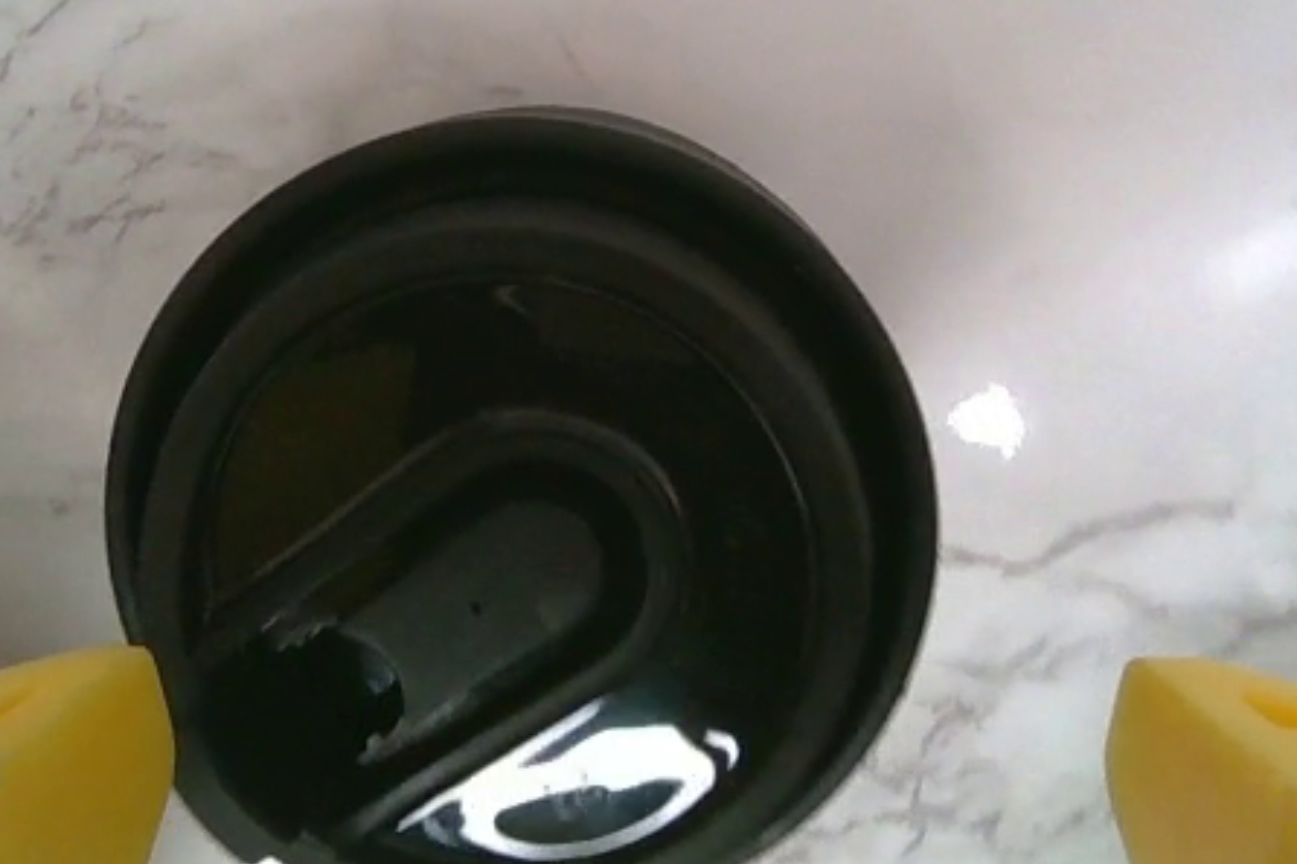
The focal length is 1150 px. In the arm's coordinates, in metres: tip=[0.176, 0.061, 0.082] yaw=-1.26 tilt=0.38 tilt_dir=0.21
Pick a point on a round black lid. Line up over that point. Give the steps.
Round black lid: pixel (524, 507)
Going straight down, the gripper lands at: (631, 608)
Error right in the picture ≈ -0.010 m
Error up in the picture ≈ 0.011 m
Picture right, in the arm's axes = (cos(yaw), sin(yaw)) = (cos(-1.26), sin(-1.26)) = (0.306, -0.952)
Picture up, in the arm's axes = (-sin(yaw), cos(yaw)) = (0.952, 0.306)
Move = error right × picture right + error up × picture up = -0.010 × (0.306, -0.952) + 0.011 × (0.952, 0.306) = (0.007, 0.013) m
New position = tip + move = (0.176, 0.061) + (0.007, 0.013) = (0.183, 0.074) m
Distance to move = √(0.007² + 0.013²) = 0.015 m
Lined up to begin with (within 0.02 m)? 0.015 < 0.02, so yes
